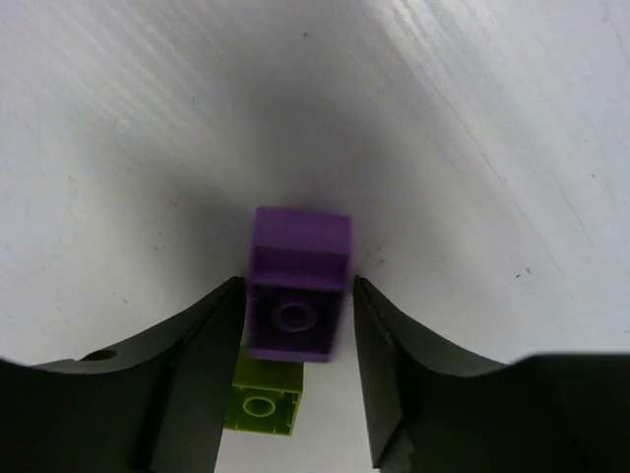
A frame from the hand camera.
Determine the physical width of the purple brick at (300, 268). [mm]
Maybe 31 mm.
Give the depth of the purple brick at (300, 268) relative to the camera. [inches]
4.9 in from the camera.
